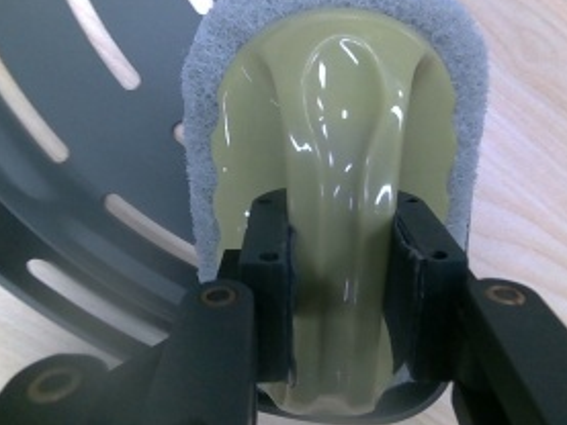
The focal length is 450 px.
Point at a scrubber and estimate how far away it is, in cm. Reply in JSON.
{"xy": [334, 70], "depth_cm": 8.7}
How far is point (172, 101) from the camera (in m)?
0.17
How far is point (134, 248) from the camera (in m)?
0.18
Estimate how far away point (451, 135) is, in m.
0.11
